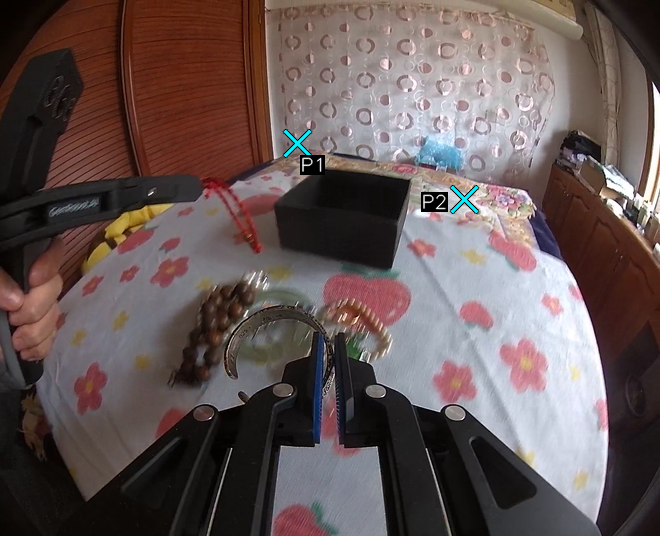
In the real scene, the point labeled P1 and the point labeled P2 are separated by 168 centimeters, point to point.
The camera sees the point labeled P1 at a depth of 212 centimeters.
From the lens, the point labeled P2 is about 103 centimeters away.
